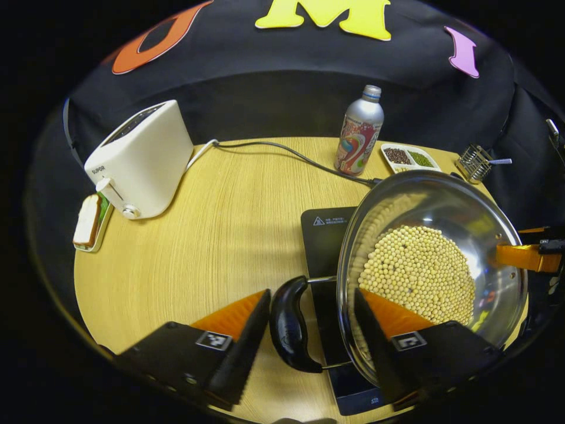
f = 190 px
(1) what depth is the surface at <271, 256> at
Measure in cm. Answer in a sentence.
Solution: I'd say 23.4 cm.
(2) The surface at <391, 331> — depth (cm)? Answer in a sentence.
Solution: It's 7.0 cm away.
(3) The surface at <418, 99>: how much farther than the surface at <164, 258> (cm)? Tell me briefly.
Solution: 11.0 cm.
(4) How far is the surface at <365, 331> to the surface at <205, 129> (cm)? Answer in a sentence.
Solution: It's about 53.2 cm.
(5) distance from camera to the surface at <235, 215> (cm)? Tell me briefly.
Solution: About 27.4 cm from the camera.
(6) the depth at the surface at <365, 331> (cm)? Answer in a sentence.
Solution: I'd estimate 9.2 cm.
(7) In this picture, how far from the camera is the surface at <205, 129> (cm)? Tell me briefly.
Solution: 41.9 cm or so.
